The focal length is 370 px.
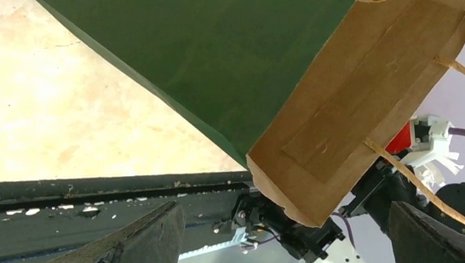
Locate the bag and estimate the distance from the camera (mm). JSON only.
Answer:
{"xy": [259, 47], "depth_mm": 152}

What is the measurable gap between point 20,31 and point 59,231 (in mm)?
222

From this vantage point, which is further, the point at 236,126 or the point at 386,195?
the point at 386,195

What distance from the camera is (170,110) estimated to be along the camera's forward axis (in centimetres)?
45.9

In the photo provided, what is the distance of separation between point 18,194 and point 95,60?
15.7 centimetres

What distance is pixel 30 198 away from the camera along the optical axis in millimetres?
404

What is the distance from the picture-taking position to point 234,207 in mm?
637

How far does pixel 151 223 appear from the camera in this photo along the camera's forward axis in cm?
11.5

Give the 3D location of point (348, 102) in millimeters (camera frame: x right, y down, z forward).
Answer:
(77, -20, 241)

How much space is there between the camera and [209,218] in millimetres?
603

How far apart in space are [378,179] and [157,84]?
30.3 centimetres

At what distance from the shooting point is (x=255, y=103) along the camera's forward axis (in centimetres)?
14.7

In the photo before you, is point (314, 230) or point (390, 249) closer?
point (314, 230)

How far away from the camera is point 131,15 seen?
198 millimetres

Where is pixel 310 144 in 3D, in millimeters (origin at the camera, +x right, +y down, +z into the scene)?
(52, 8, 239)

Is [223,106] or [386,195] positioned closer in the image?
[223,106]

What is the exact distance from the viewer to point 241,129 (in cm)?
14.8
